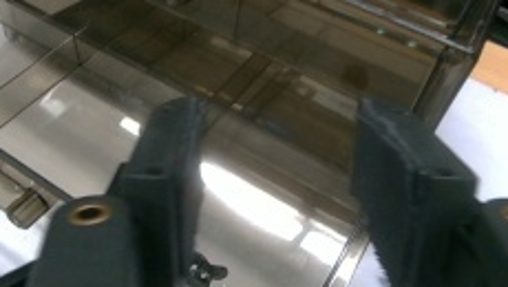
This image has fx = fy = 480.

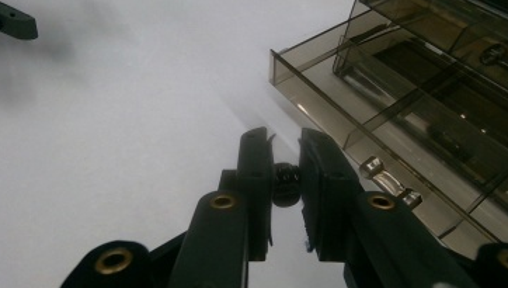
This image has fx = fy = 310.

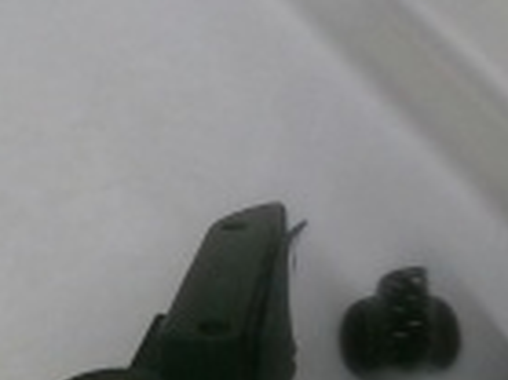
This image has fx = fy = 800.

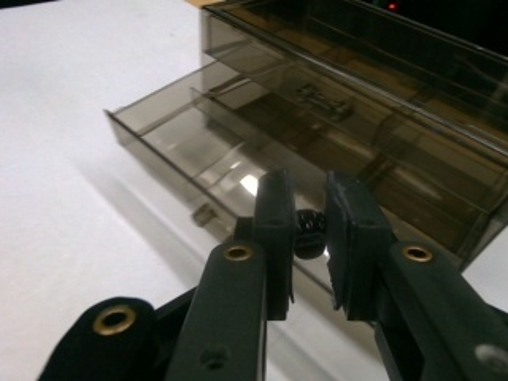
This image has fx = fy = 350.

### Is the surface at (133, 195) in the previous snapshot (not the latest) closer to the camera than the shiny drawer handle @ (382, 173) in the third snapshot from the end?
yes

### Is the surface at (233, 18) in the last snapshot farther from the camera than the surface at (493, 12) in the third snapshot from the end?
yes

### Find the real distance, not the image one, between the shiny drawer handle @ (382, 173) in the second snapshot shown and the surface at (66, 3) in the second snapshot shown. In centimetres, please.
35 centimeters

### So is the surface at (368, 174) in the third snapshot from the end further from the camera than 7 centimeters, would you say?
yes

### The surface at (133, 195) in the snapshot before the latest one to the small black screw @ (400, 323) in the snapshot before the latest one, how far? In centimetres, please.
5 centimeters

